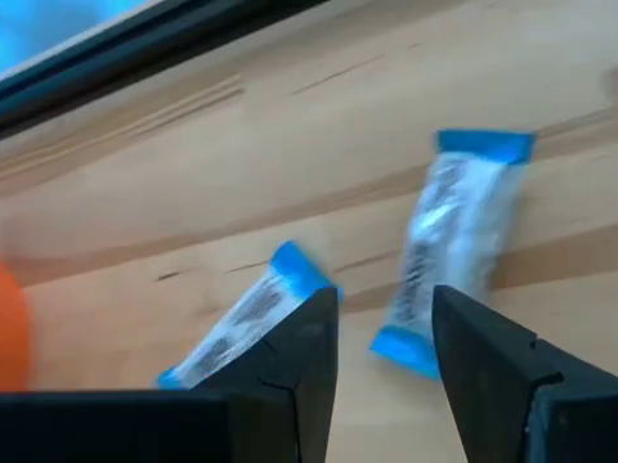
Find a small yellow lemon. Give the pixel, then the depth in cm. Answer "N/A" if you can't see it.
N/A
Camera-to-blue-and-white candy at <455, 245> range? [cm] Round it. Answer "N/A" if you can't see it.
14 cm or so.
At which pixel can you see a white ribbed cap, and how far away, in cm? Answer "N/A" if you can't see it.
N/A
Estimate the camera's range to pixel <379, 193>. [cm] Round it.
Depth: 17 cm.
